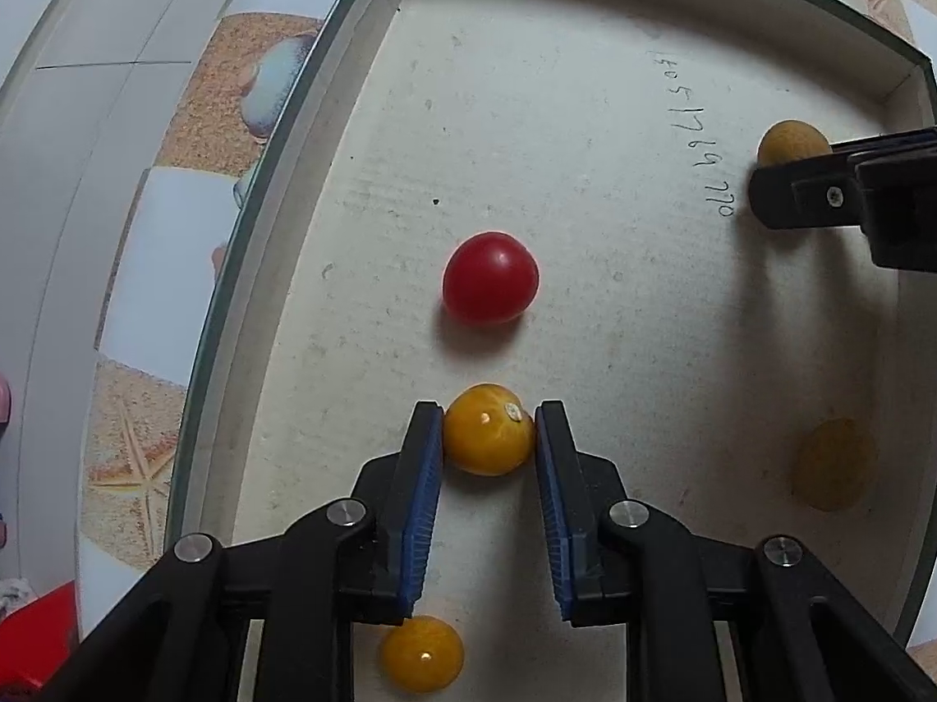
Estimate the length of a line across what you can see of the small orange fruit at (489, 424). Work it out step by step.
Real span ≈ 2.2 cm
Edge pixels: (489, 383), (489, 476)
Span in pixels = 476 - 383 = 93 px
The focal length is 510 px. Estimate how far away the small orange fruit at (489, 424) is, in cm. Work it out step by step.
Depth = focal length · real span / span in pixels = 510 · 2.2 / 93 = 12.1 cm
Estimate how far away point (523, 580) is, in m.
0.122
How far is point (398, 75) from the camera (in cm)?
15.3
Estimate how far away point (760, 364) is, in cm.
13.6
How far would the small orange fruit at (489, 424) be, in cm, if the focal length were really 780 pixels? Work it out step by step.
Depth = focal length · real span / span in pixels = 780 · 2.2 / 93 = 18.5 cm
